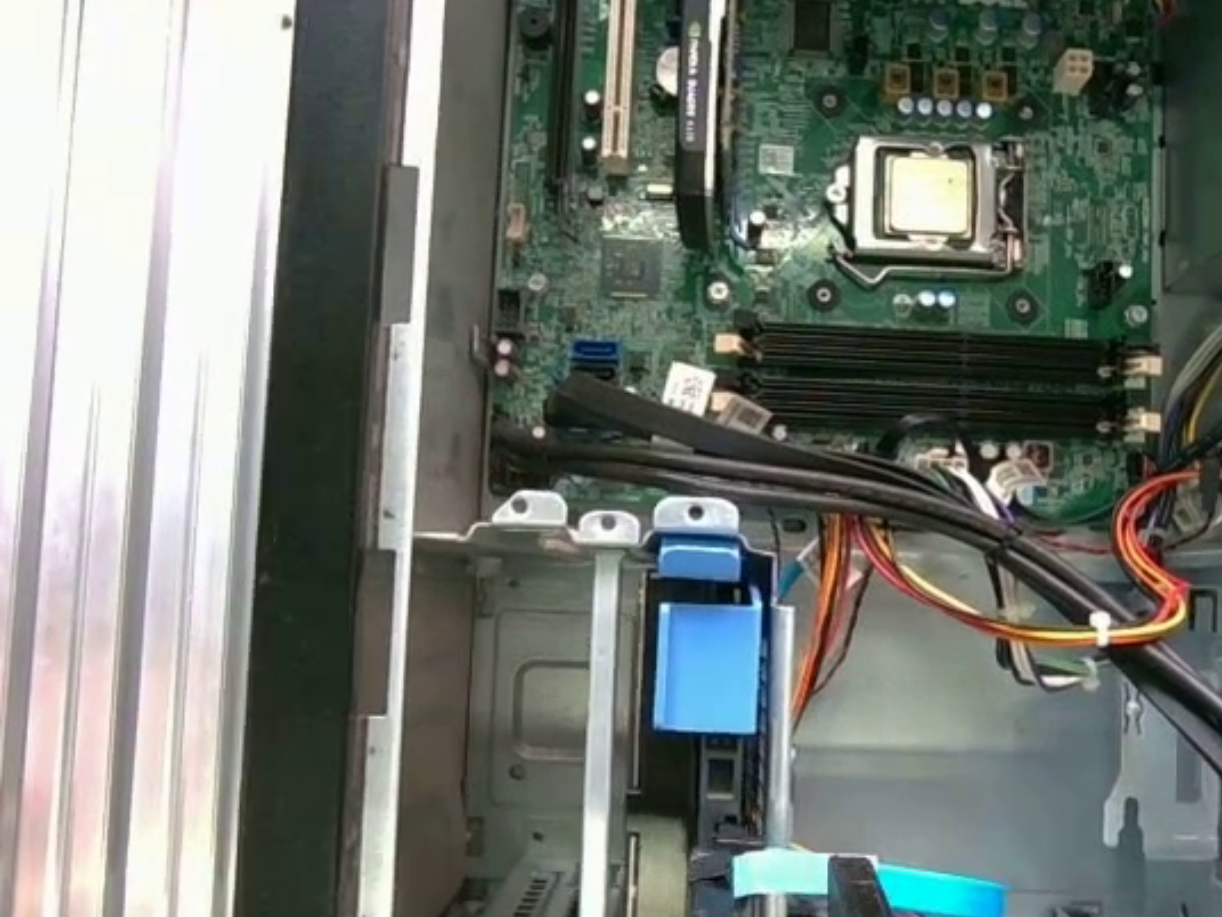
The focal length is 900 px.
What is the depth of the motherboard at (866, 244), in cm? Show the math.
True span ≈ 24.4 cm
Opposite edges: (501, 241), (1151, 247)
Span in pixels = sqrt((1151 - 501)^2 + (247 - 241)^2) = 650 px
Distance = focal length * true span / span in pixels = 900 * 24.4 / 650 = 33.8 cm
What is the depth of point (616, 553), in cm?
18.8
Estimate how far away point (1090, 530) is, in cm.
33.6
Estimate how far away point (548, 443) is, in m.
0.28
